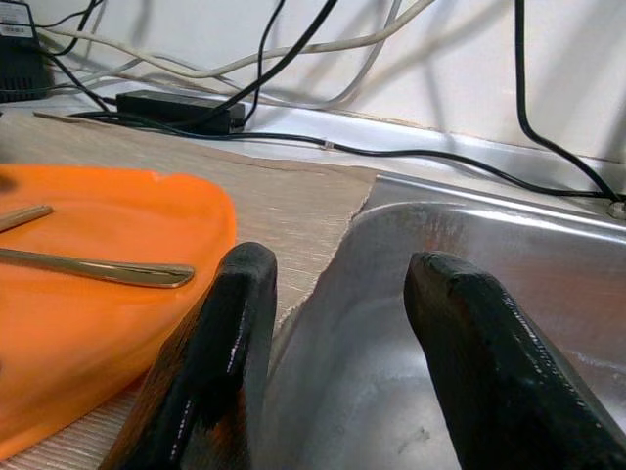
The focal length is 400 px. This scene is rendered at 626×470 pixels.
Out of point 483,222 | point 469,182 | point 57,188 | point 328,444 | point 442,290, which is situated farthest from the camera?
point 469,182

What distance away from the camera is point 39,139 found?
1.065ft

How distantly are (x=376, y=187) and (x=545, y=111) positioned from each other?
20.5 centimetres

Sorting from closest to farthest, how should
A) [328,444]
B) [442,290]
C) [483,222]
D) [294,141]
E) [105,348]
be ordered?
[442,290], [105,348], [328,444], [483,222], [294,141]

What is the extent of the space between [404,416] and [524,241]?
18.6 centimetres

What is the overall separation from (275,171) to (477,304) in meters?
0.270

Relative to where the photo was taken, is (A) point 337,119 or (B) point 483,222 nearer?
(B) point 483,222

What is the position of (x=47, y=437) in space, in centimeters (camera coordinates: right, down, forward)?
(-6.6, 5.1, 9.7)

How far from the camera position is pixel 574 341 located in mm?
350

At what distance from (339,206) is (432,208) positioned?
0.107m

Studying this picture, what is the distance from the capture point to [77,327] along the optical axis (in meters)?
0.132

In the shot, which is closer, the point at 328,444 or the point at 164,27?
the point at 328,444

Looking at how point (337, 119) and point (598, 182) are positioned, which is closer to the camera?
point (598, 182)

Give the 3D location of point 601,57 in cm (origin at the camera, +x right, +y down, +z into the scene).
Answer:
(26.3, -15.9, 35.5)

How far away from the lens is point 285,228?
22.5 centimetres

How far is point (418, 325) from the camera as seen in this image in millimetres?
99

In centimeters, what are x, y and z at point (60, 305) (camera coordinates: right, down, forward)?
(-9.2, 2.7, 14.2)

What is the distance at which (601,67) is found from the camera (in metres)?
0.358

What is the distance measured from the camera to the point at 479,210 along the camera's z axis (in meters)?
0.336

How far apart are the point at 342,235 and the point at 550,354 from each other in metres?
0.166

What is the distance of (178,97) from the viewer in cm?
45.0

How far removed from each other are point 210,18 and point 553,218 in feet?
1.350

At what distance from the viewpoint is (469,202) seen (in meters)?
0.340
